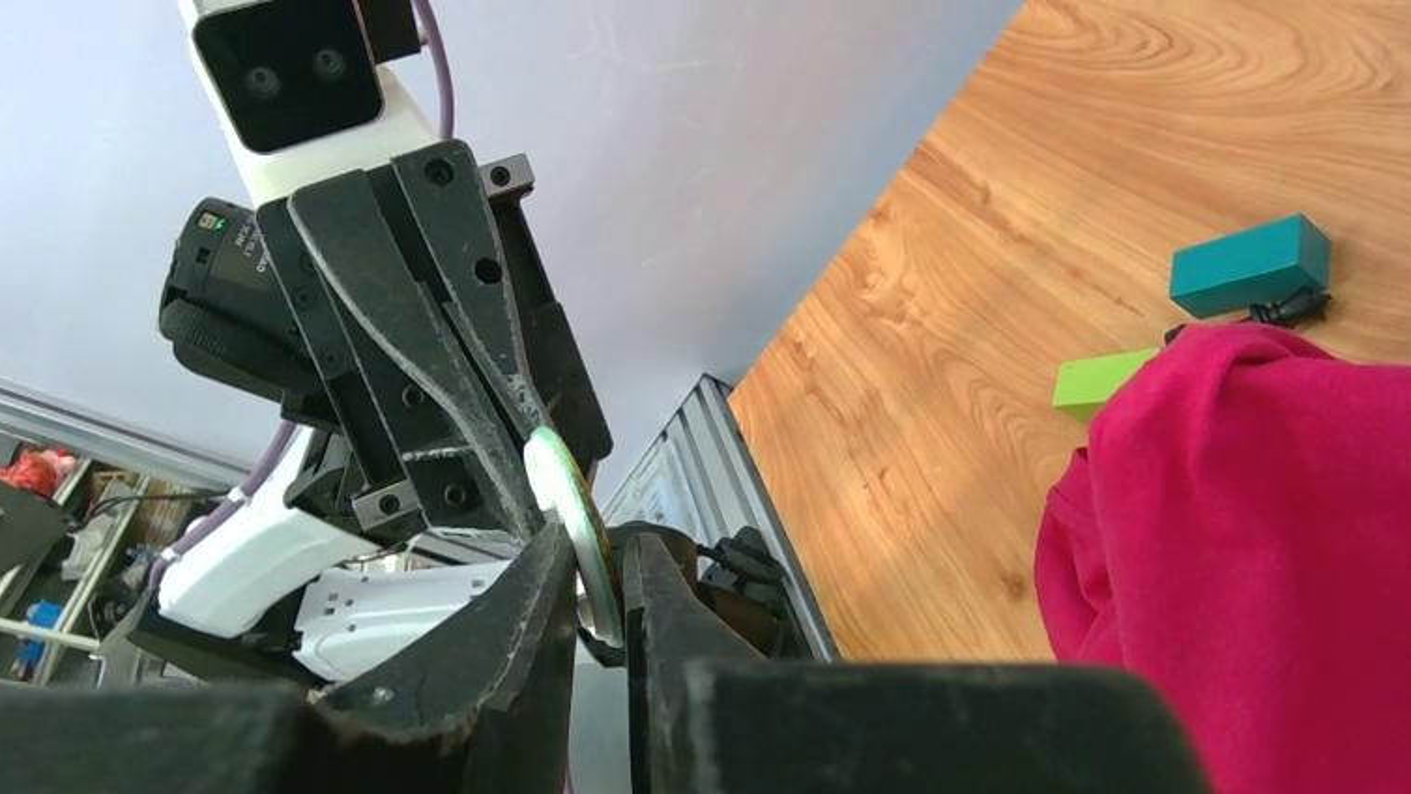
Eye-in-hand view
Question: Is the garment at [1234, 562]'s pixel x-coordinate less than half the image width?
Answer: no

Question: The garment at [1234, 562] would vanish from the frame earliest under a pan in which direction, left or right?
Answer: left

